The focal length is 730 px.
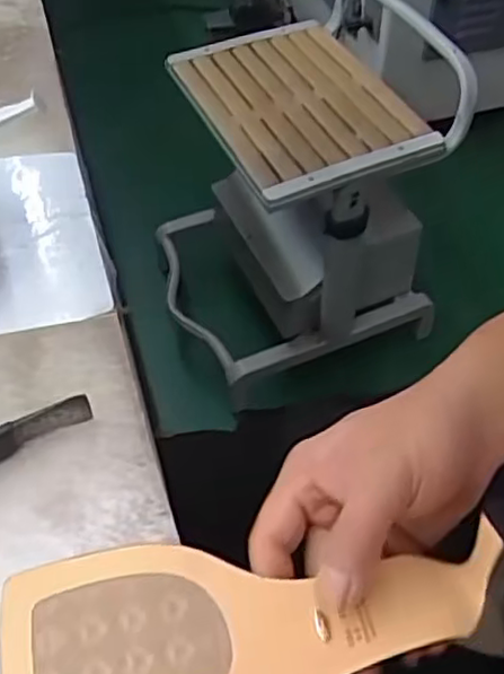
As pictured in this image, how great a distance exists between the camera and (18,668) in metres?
0.344

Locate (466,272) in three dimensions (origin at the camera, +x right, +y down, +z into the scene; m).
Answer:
(0.545, -0.166, 1.852)

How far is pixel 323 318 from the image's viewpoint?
1219 millimetres

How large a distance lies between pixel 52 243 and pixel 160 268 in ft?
3.173

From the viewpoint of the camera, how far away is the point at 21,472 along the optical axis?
1.318ft

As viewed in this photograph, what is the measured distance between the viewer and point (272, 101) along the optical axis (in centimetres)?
104.7

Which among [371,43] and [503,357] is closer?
[503,357]

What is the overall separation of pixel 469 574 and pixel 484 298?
5.066 ft

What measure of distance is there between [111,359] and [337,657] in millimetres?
205

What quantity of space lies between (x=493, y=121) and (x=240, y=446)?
1.342 m

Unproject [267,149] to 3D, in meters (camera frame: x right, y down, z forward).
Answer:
(0.023, -0.275, 1.048)

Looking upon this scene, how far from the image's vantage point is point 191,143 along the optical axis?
1346 millimetres

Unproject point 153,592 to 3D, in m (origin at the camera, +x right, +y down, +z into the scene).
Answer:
(-0.046, 0.117, 0.362)

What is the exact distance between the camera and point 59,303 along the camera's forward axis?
0.473 metres

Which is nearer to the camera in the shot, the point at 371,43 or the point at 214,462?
the point at 214,462

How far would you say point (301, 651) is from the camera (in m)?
0.347

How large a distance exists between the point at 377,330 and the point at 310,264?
21.5 cm

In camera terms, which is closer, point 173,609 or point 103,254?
point 173,609

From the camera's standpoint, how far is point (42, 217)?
0.519 metres

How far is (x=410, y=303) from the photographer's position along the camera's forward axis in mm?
1273

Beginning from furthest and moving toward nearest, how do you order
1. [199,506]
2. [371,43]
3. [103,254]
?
1. [371,43]
2. [199,506]
3. [103,254]

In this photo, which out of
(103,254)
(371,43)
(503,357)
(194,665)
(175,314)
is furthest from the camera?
(371,43)
